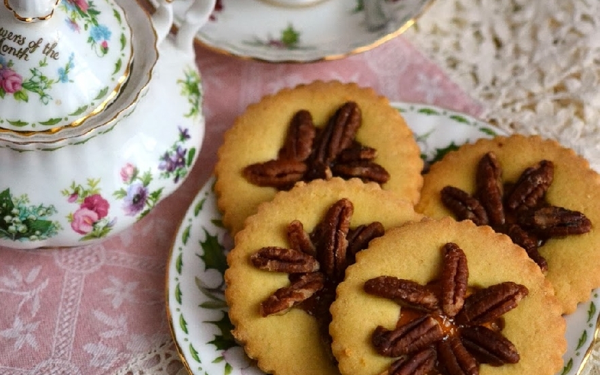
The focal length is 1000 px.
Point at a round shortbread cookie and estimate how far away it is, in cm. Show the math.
Location: (321, 105)
Opposite edges: (217, 162), (406, 126)
Size in pixels = √((406 - 217)² + (162 - 126)²) = 192 px
Actual size ≈ 7.3 cm
Depth = focal length × actual size / size in pixels = 1000 × 7.3 / 192 = 38.0 cm
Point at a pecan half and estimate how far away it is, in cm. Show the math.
Location: (334, 238)
Opposite edges: (330, 278), (340, 199)
Size in pixels = √((340 - 330)² + (278 - 199)²) = 80 px
Actual size ≈ 2.7 cm
Depth = focal length × actual size / size in pixels = 1000 × 2.7 / 80 = 33.8 cm
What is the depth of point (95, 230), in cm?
34.8
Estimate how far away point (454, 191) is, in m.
0.36
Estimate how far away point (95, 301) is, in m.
0.36
